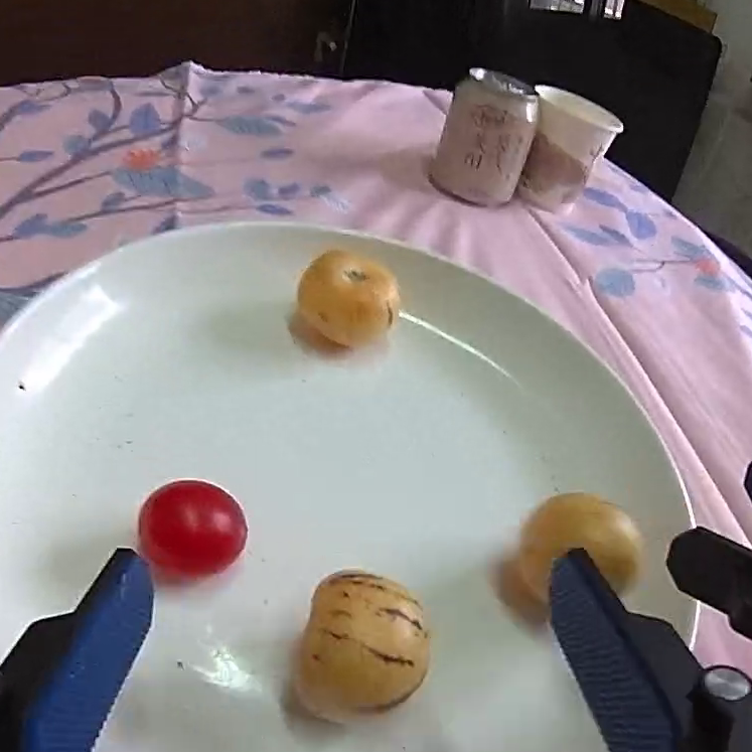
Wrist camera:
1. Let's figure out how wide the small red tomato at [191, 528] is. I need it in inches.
1.3 in
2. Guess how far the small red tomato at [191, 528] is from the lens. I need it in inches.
6.5 in
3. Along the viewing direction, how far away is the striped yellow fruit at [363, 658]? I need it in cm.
13.6 cm
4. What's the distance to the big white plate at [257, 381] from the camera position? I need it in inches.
9.7 in
